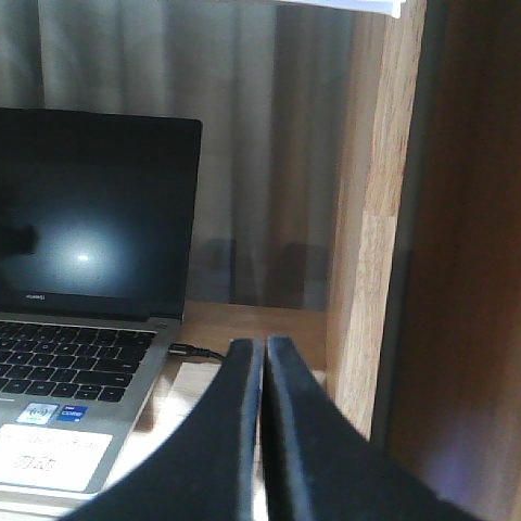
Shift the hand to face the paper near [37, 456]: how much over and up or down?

Left: 14.6 cm, then down: 18.5 cm

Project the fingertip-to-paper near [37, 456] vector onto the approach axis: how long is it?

18.0 cm

